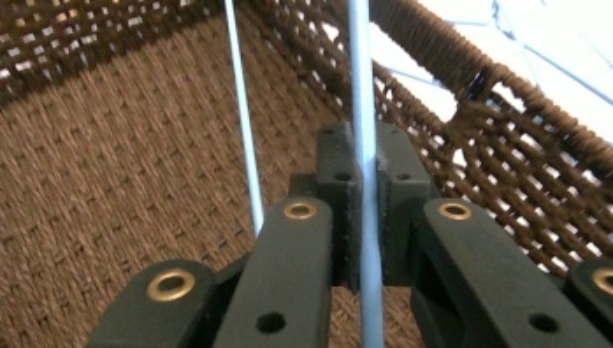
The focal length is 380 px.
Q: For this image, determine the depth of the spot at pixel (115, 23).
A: I'd estimate 29.3 centimetres.
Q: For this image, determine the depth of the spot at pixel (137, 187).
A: I'd estimate 24.4 centimetres.
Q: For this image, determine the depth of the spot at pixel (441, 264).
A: I'd estimate 6.9 centimetres.
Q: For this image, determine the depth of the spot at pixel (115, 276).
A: I'd estimate 21.6 centimetres.
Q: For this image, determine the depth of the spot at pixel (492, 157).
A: I'd estimate 19.2 centimetres.
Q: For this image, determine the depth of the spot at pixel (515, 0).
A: I'd estimate 38.2 centimetres.
